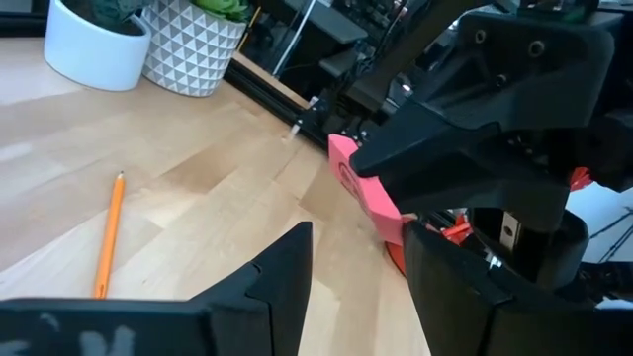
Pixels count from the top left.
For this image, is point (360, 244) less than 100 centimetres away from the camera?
Yes
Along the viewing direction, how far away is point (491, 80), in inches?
5 inches
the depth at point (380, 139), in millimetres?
126 millimetres
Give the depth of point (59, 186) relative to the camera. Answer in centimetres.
27 centimetres
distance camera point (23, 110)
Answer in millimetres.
304 millimetres
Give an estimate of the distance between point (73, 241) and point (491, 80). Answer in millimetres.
293 millimetres
